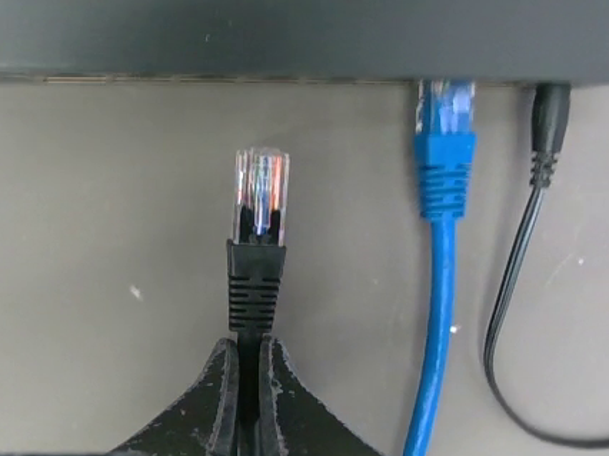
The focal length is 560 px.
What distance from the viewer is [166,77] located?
0.125m

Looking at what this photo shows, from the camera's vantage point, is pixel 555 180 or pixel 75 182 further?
pixel 555 180

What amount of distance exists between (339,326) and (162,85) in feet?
0.263

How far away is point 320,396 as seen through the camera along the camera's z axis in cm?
16.1

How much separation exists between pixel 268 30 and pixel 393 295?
0.081 meters

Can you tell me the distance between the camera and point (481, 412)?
0.177 meters

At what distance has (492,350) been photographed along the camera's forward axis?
17.3cm

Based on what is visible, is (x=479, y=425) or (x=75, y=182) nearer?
(x=75, y=182)

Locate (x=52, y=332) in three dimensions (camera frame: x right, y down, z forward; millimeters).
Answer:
(-65, 27, 138)

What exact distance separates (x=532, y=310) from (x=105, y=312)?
5.01 inches

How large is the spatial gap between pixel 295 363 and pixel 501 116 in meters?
0.090

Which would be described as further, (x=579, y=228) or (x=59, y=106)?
(x=579, y=228)

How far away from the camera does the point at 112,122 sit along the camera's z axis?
0.443 feet

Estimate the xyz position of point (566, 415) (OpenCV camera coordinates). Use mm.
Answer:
(87, 62, 187)

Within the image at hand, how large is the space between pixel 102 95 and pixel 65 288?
49 mm

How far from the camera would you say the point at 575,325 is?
0.596ft

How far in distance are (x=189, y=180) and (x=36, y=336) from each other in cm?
5.6

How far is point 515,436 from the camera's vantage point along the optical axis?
0.183 metres

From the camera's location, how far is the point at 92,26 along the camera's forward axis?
11.2 cm

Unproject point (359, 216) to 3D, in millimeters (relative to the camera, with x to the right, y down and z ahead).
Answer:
(15, -3, 156)

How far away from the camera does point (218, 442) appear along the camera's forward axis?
0.078 metres
